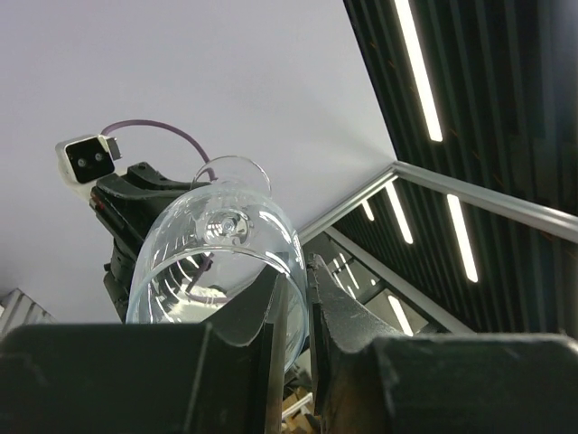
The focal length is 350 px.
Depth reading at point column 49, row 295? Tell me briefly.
761mm or so.

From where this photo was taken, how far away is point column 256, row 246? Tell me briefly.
Close to 144mm.

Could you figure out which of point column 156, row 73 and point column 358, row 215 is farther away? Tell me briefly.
Point column 358, row 215, by depth.

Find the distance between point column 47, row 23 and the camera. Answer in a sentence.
Point column 47, row 23 sits about 599mm away.

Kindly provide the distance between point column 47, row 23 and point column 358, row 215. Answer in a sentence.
They're about 4524mm apart.

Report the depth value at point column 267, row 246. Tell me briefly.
Around 146mm.

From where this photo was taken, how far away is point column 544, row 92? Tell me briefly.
Roughly 1769mm from the viewpoint.

